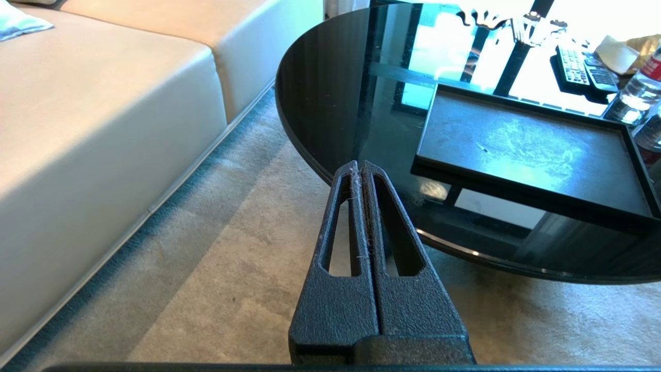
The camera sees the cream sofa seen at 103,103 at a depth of 26 inches.
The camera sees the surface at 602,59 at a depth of 33 inches.
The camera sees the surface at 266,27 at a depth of 44 inches.
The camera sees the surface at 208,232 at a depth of 39 inches.
